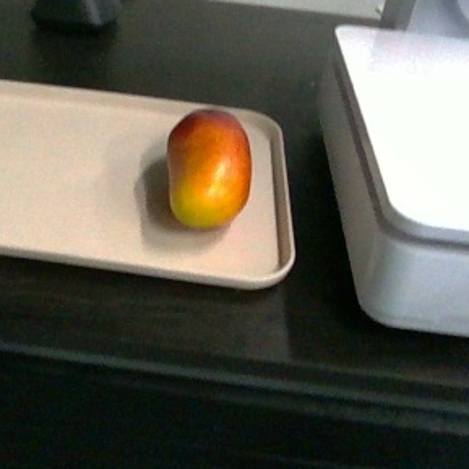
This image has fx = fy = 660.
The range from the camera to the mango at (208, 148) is 18 inches.
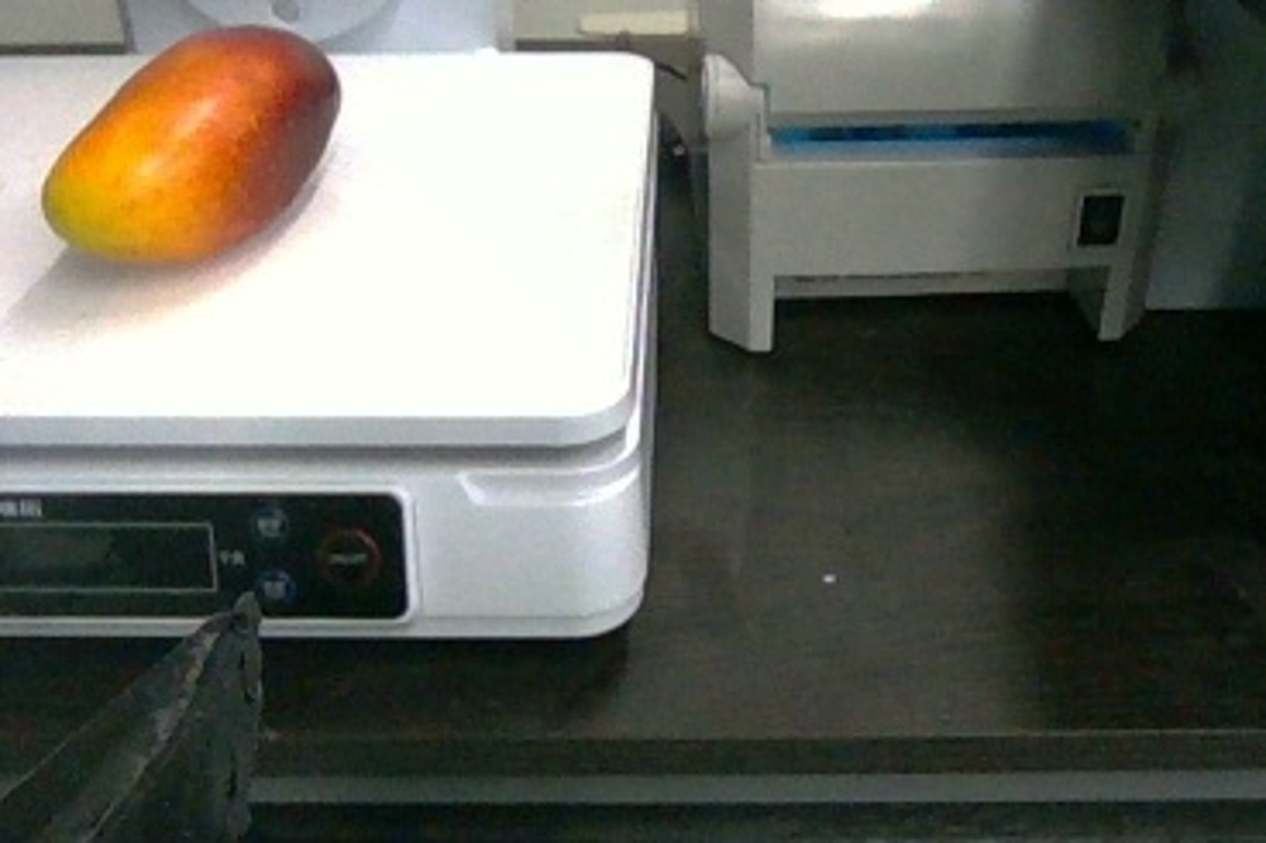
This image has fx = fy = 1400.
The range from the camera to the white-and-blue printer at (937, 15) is 19 inches.
